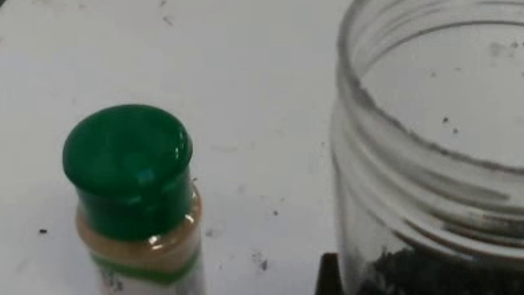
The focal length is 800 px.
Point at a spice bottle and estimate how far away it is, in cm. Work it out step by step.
Location: (128, 153)
Edges: (88, 250), (198, 226)
Span in pixels = sqrt((198 - 88)^2 + (250 - 226)^2) = 113 px
Physical span ≈ 3.4 cm
Distance from the camera = focal length * physical span / span in pixels = 800 * 3.4 / 113 = 24.1 cm
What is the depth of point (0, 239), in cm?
33.8
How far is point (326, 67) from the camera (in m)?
0.429
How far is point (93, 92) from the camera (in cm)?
41.2
